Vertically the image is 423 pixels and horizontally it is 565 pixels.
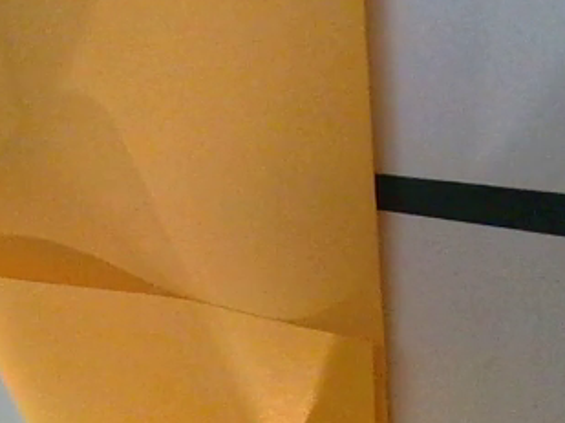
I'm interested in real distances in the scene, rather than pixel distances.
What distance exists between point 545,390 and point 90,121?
0.246 feet

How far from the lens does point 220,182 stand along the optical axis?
0.10 meters

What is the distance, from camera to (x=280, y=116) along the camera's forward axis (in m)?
0.09

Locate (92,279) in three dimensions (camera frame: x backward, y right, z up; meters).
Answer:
(-0.115, -0.031, -0.011)

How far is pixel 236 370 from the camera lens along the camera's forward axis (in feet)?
0.32

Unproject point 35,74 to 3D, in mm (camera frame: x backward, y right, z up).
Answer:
(-119, -42, 23)

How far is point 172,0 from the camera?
0.322ft

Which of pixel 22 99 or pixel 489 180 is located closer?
pixel 489 180

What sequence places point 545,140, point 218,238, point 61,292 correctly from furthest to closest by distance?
point 61,292 → point 218,238 → point 545,140

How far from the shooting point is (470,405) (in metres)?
0.08

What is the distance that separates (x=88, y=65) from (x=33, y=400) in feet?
0.20

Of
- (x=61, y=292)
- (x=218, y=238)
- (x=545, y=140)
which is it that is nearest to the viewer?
(x=545, y=140)

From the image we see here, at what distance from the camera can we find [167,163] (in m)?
0.10

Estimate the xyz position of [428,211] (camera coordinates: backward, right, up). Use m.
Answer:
(-0.078, 0.015, 0.000)

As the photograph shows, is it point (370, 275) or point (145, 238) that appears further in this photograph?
point (145, 238)

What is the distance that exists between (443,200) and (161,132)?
0.04m

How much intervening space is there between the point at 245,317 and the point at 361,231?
0.069 ft

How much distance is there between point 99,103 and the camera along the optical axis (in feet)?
0.36

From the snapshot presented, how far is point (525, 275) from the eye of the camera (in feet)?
0.24

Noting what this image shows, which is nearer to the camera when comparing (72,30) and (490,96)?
(490,96)

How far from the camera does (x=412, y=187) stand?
7.9cm
